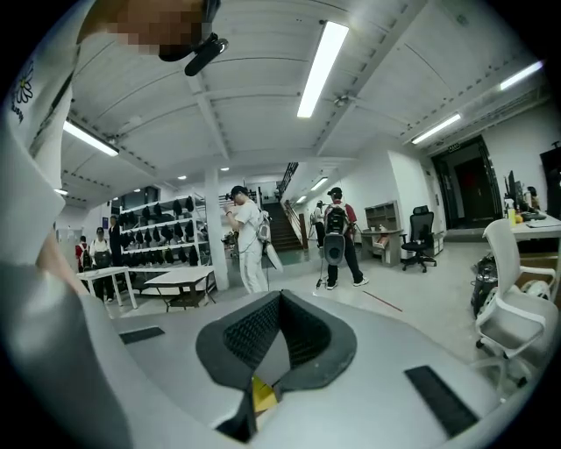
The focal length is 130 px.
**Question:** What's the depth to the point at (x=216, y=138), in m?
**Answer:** approximately 1.818 m

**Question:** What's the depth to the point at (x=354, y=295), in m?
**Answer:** approximately 1.544 m

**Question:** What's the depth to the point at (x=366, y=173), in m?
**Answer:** approximately 2.802 m

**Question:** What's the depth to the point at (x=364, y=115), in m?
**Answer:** approximately 1.713 m

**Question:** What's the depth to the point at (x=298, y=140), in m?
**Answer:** approximately 2.475 m

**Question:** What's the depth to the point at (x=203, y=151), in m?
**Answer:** approximately 2.269 m

